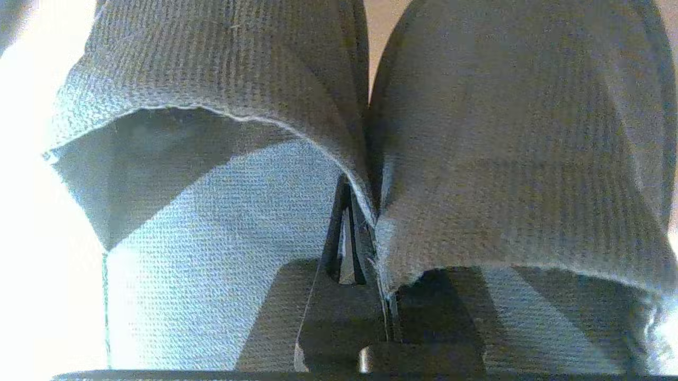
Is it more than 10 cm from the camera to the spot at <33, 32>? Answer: Yes
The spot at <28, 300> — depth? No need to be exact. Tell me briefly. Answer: Measured from the camera, the spot at <28, 300> is 29 cm away.
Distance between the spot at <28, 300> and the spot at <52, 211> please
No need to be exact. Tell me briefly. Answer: Straight-line distance, the spot at <28, 300> to the spot at <52, 211>: 8 cm.
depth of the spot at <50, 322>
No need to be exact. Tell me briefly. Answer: The camera sees the spot at <50, 322> at a depth of 29 cm.
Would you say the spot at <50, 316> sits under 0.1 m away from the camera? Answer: No
